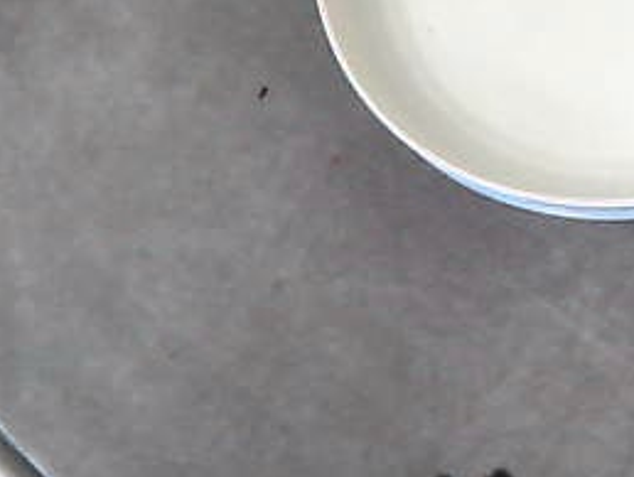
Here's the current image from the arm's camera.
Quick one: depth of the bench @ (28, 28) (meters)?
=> 0.471 meters
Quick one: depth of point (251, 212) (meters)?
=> 0.396 meters
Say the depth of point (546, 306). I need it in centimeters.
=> 33.7 centimeters
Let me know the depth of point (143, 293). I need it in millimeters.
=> 405 millimeters
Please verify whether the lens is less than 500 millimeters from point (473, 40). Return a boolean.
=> true
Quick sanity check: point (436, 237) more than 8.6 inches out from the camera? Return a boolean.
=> true
